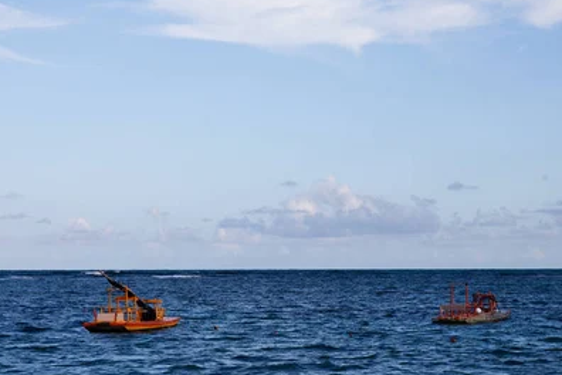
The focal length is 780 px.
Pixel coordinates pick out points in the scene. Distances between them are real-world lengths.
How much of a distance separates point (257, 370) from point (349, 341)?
60.6 feet

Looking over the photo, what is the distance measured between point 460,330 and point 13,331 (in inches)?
1704

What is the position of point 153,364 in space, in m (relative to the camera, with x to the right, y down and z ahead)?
(-8.50, 11.84, 51.61)

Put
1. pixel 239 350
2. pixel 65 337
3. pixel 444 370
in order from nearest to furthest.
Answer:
pixel 444 370, pixel 239 350, pixel 65 337

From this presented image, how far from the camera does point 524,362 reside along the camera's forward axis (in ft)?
169

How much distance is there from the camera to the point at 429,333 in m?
72.9

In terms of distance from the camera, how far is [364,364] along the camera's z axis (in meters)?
51.0

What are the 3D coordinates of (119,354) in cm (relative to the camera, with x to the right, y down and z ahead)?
(-1193, 1236, 5712)

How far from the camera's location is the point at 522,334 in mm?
70615

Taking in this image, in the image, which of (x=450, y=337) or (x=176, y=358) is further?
(x=450, y=337)

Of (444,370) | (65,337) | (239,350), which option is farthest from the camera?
(65,337)

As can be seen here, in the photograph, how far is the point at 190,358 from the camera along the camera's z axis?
54116 mm

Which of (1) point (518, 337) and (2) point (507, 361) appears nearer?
(2) point (507, 361)

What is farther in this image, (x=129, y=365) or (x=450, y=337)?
(x=450, y=337)

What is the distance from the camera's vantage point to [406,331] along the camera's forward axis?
244 feet

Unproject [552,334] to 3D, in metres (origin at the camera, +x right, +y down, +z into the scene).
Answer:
(24.56, 13.29, 69.88)

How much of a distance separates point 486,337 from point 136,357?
103 ft

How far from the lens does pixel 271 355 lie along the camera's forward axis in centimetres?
5579

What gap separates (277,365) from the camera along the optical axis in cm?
5028

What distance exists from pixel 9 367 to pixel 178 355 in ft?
38.5

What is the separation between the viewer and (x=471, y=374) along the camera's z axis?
152 feet

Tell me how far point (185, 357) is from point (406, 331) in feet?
89.5

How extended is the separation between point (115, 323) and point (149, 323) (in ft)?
11.5
